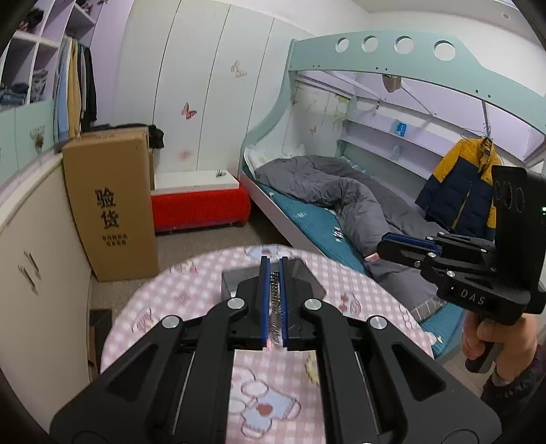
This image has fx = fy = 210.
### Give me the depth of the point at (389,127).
about 1.69m

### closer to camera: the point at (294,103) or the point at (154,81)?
the point at (154,81)

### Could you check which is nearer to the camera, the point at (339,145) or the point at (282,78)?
the point at (282,78)

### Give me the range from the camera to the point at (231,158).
about 1.76m

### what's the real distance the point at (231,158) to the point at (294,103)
about 0.77m

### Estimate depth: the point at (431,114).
about 1.31m

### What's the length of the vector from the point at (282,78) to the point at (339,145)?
about 1.05m

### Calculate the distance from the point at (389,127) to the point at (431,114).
about 0.46m

